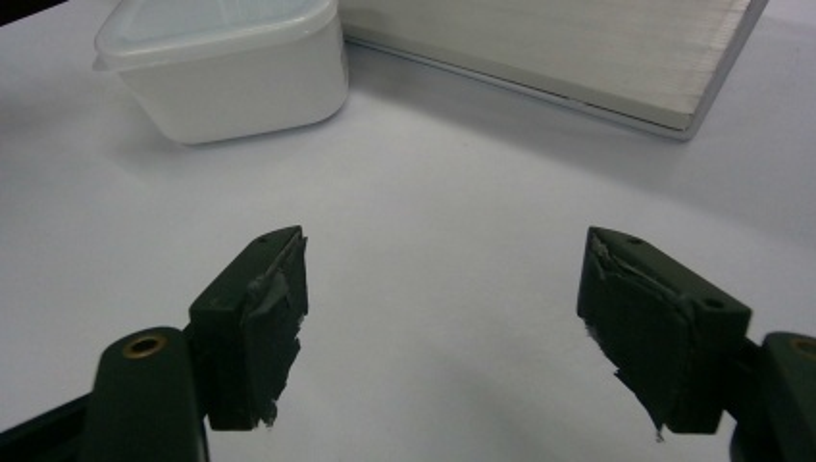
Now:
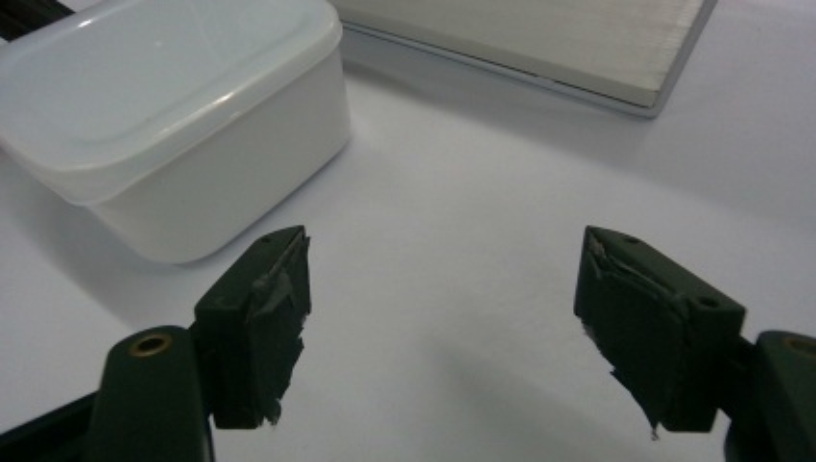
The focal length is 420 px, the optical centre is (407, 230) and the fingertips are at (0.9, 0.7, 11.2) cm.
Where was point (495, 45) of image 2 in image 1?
[525, 68]
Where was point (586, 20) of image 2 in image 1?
[617, 43]
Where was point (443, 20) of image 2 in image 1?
[470, 42]
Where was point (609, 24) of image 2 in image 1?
[641, 47]
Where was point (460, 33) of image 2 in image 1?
[489, 56]
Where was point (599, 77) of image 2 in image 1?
[632, 101]
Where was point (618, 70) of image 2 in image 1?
[651, 93]
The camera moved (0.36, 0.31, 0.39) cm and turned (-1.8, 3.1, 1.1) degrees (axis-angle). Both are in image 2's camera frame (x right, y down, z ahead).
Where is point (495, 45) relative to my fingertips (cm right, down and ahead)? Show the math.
In image 1: (525, 68)
Lens distortion: small
Without the rotation = (525, 68) rotated by (1.8, -3.1, -1.1) degrees = (499, 53)
Shift in y = 53 - 45 = 8 px, too small to triangulate
Estimated depth ≈ 23.5 cm
Right of the camera = (x - centre x) · depth / focal length = (495 - 407) · 23.5 / 420 = 4.9 cm
Down from the camera = (y - centre y) · depth / focal length = (45 - 230) · 23.5 / 420 = -10.4 cm
From the fingertips = (right, down, depth) - fingertips = (4.9, -10.4, 23.5) - (0.9, 0.7, 11.2) = (4.0, -11.1, 12.3) cm
If I closed now, would that point be between the fingertips? no
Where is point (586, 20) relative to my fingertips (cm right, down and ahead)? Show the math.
In image 1: (617, 43)
Lens distortion: small
Without the rotation = (617, 43) rotated by (1.8, -3.1, -1.1) degrees = (588, 28)
Shift in y = 28 - 20 = 8 px, too small to triangulate
Estimated depth ≈ 24.6 cm
Right of the camera ≈ 10.6 cm
Down from the camera ≈ -12.5 cm
From the fingertips = (right, down, depth) - fingertips = (10.6, -12.5, 24.6) - (0.9, 0.7, 11.2) = (9.7, -13.2, 13.4) cm
If I closed now, would that point be between the fingertips? no
